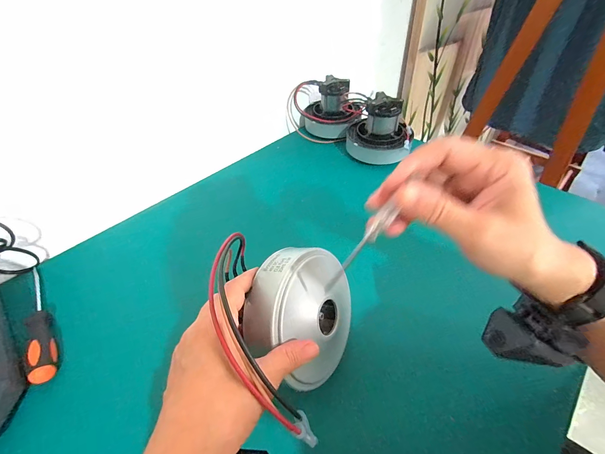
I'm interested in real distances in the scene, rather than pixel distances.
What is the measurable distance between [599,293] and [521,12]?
86.2cm

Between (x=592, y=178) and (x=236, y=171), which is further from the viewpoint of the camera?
(x=592, y=178)

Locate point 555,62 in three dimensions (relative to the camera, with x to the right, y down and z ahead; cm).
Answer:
(63.7, -41.5, 71.4)

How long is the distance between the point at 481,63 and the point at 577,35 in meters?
0.274

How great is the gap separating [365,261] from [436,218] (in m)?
0.162

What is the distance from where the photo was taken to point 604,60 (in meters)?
0.619

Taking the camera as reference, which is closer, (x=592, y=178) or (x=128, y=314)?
(x=128, y=314)

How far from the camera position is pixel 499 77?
31.04 inches

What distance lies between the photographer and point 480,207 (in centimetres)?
17.8

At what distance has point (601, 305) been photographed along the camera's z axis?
0.193m

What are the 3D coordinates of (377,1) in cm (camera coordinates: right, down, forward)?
(18.0, -53.9, 67.7)

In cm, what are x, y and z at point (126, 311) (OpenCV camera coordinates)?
(-25.3, 12.1, 40.7)

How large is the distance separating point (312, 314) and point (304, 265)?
42 mm

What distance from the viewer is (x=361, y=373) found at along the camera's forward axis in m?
0.311

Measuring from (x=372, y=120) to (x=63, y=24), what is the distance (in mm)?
573

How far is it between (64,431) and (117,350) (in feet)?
0.298

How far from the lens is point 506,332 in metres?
0.208

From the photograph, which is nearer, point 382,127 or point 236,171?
point 382,127

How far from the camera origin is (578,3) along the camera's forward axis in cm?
63.4

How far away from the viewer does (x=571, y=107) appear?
718 mm

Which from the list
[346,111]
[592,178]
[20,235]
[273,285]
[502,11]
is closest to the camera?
[273,285]

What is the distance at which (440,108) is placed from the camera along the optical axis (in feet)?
3.408

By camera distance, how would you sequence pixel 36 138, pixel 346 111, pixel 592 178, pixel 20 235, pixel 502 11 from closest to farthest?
pixel 20 235 → pixel 36 138 → pixel 346 111 → pixel 502 11 → pixel 592 178
